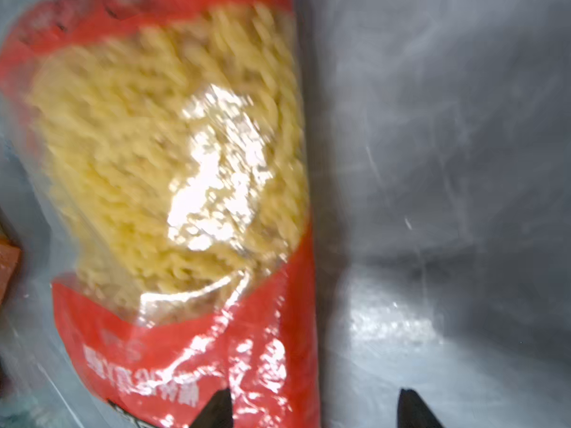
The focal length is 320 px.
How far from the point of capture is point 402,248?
0.372 feet

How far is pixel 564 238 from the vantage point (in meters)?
0.09

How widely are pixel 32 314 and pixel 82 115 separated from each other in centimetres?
29.9

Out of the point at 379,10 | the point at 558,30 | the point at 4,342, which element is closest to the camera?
the point at 558,30

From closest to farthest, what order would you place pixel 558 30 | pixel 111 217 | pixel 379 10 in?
pixel 558 30 < pixel 379 10 < pixel 111 217

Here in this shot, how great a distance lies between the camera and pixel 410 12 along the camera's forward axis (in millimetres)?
101

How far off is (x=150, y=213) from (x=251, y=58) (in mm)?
66

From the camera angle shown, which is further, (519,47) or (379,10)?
(379,10)

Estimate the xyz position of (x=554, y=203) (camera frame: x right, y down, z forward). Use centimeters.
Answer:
(7.9, -0.3, 8.6)

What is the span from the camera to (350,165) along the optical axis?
120mm

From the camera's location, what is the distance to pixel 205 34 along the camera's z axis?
0.336 feet

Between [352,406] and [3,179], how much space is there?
356mm

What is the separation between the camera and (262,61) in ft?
0.33

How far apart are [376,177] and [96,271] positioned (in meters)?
0.14

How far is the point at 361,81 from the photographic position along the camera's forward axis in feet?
0.37

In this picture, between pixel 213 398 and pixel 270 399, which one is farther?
pixel 270 399

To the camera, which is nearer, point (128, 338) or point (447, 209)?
point (447, 209)

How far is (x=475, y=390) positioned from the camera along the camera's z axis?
0.11 m

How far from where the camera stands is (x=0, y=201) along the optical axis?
32.9cm

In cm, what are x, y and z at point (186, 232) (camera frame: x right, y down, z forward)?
(-3.6, 0.7, 12.2)

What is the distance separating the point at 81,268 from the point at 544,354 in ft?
0.66

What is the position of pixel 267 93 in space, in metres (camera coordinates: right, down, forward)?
(-0.005, -0.036, 0.103)

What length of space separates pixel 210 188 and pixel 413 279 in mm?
80
